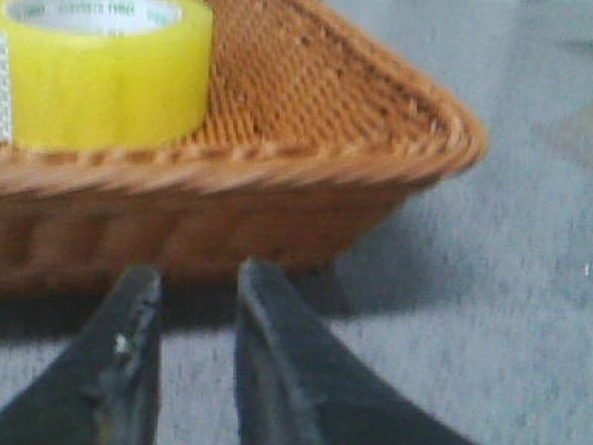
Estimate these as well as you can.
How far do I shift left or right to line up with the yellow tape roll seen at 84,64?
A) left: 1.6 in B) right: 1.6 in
A
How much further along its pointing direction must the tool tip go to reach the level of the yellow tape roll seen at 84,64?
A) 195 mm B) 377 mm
A
